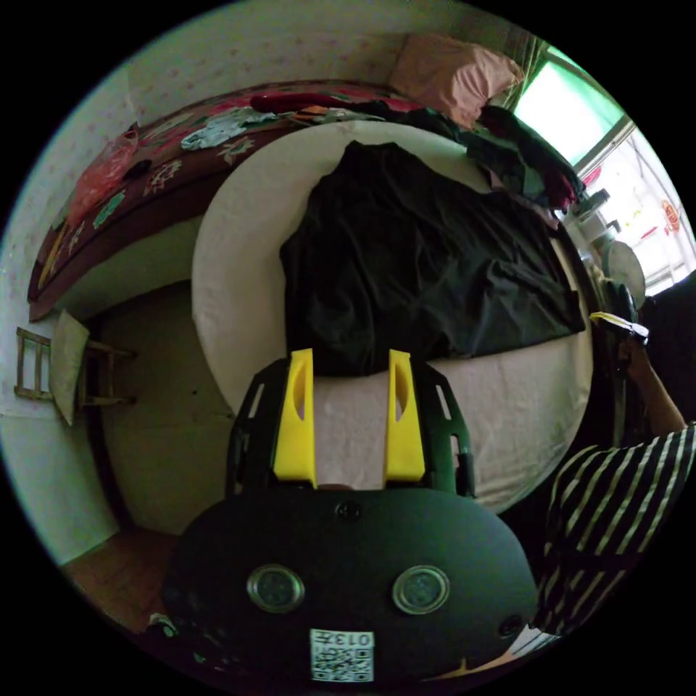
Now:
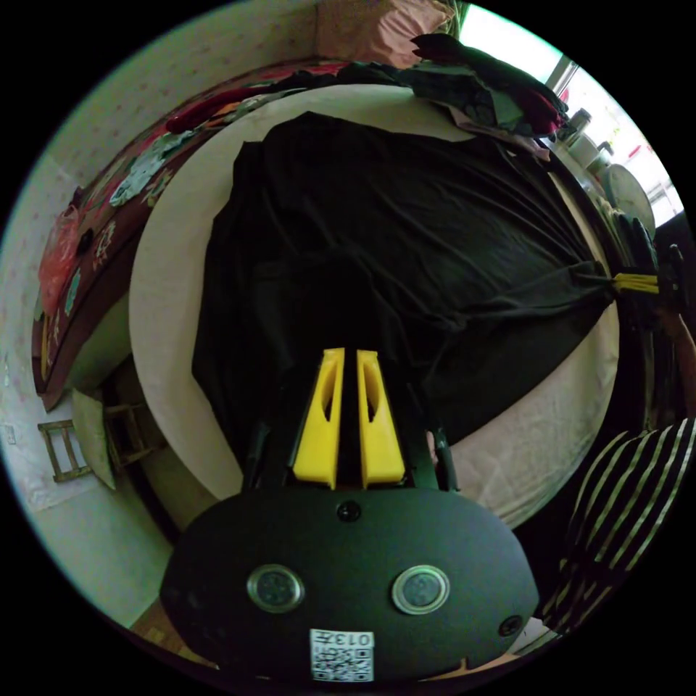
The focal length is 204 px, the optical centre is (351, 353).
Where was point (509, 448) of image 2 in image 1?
[500, 420]
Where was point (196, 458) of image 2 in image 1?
[229, 364]
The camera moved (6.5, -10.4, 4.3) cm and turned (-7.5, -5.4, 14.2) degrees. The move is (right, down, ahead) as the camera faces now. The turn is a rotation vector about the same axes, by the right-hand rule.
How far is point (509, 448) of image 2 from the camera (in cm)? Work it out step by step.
Same point in image 1: (500, 420)
Lens distortion: too large to triangulate
Depth by eye ≈ 18.3 cm
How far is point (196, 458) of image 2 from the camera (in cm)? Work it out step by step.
Same point in image 1: (229, 364)
Lens distortion: too large to triangulate
Depth by eye ≈ 17.3 cm
